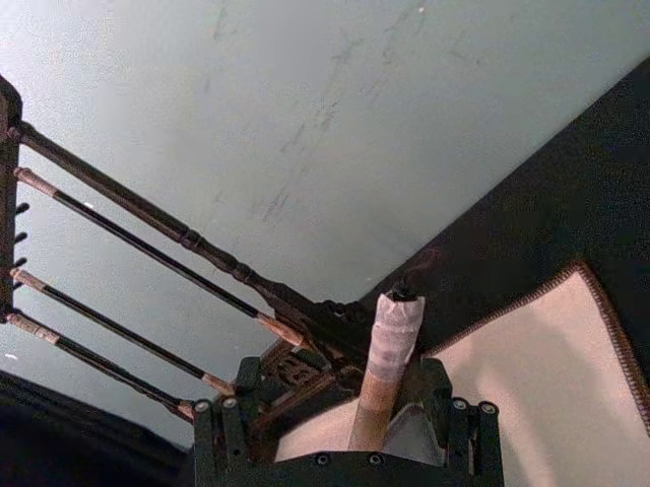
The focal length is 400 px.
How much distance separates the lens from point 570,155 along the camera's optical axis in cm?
30.1

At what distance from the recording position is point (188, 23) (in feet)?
1.141

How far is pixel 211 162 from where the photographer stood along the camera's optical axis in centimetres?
43.7

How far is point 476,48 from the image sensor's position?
0.312m

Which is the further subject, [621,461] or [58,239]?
[58,239]

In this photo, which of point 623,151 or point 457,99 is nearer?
point 623,151

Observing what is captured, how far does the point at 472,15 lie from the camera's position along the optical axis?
0.299m

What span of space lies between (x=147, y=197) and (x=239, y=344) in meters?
0.293

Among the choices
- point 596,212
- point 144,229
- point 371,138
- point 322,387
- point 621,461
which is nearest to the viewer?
point 621,461

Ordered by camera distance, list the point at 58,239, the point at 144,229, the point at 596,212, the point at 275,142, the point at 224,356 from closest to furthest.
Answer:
1. the point at 596,212
2. the point at 275,142
3. the point at 144,229
4. the point at 58,239
5. the point at 224,356

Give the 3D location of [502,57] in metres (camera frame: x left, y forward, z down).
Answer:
(-0.141, 0.312, -0.147)

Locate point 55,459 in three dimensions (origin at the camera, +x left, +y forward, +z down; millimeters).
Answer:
(610, 905, 492)

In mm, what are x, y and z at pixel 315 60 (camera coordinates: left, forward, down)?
(6, 345, -159)

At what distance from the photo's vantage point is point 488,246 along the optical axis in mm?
334

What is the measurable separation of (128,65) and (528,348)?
1.368 feet

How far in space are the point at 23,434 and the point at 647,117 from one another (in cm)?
121.5

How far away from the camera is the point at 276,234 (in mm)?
486

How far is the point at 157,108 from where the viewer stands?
408 mm

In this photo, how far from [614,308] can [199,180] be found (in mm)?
400

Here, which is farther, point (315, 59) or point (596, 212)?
point (315, 59)

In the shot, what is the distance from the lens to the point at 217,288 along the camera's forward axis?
10.91 inches

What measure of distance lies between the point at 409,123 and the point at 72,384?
3.151 feet

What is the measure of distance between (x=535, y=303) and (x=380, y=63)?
22.5 cm
